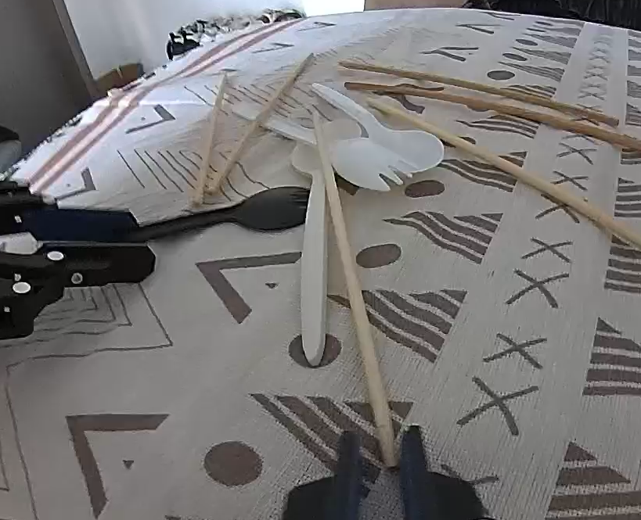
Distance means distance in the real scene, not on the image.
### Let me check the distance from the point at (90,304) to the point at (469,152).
Roughly 19.3 centimeters.

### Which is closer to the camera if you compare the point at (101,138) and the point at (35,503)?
The point at (35,503).

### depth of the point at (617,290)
Roughly 14.3 centimeters.

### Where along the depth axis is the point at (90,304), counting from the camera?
Roughly 20.3 centimeters.

